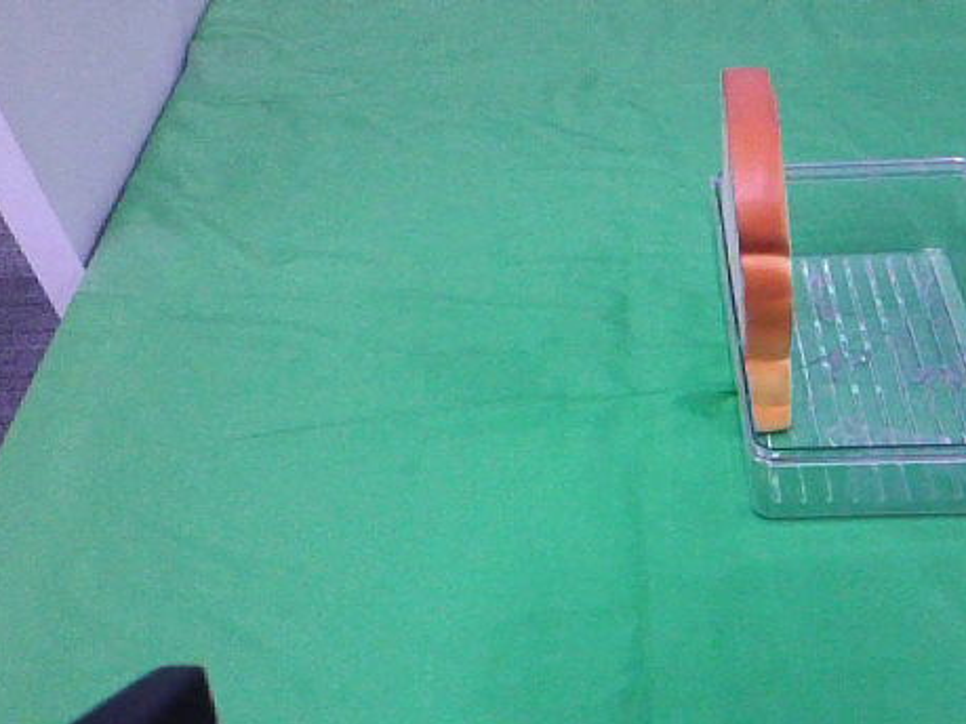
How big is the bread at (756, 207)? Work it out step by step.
Actual size ≈ 15.2 cm
Edges: (746, 67), (774, 430)
Apparent size = √((774 − 746)² + (430 − 67)²) = 364 px
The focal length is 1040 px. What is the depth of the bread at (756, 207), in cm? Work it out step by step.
Depth = focal length × actual size / apparent size = 1040 × 15.2 / 364 = 43.4 cm
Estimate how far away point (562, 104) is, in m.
0.660
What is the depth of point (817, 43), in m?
0.696
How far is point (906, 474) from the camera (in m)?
0.424
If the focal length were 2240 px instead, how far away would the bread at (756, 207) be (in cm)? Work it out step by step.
Depth = focal length × actual size / apparent size = 2240 × 15.2 / 364 = 93.5 cm
